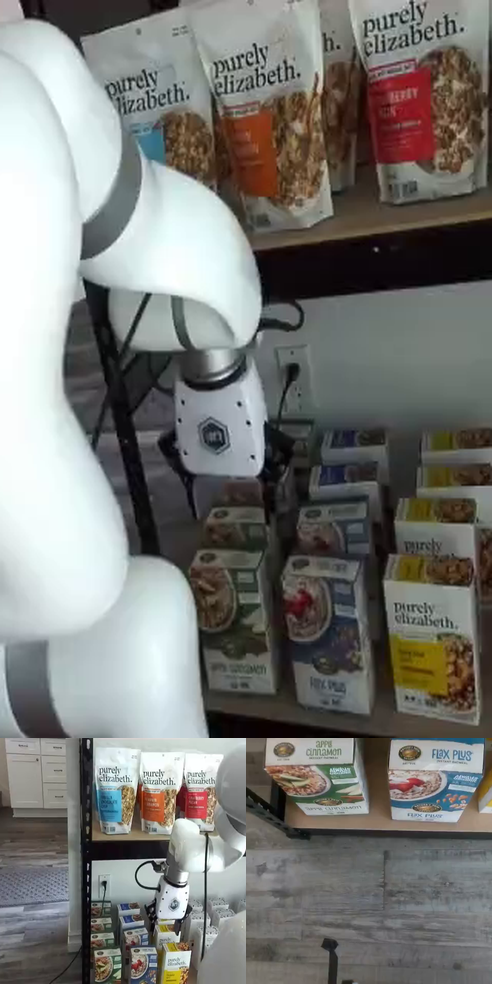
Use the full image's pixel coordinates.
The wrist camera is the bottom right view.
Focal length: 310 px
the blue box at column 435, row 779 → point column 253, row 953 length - 53 centimetres
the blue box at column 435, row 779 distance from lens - 43 centimetres
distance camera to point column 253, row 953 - 69 centimetres
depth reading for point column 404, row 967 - 64 centimetres
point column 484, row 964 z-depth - 62 centimetres
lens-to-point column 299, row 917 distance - 69 centimetres
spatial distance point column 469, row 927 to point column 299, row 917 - 37 centimetres
